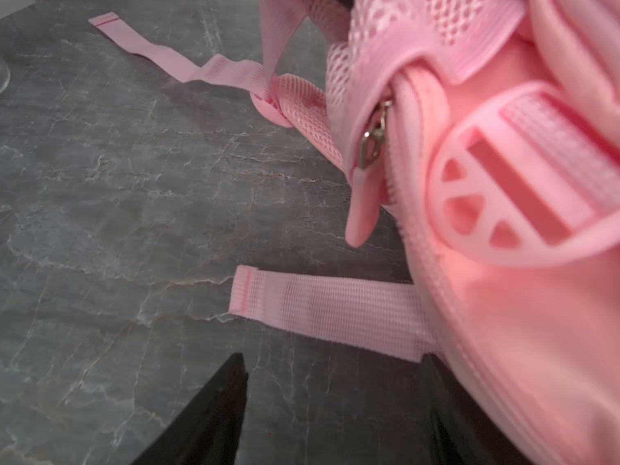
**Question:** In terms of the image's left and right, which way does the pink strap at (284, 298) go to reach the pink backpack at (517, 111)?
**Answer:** right

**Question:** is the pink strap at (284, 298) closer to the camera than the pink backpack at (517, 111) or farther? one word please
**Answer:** farther

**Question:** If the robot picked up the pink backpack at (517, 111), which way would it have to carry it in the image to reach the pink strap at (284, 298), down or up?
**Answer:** down

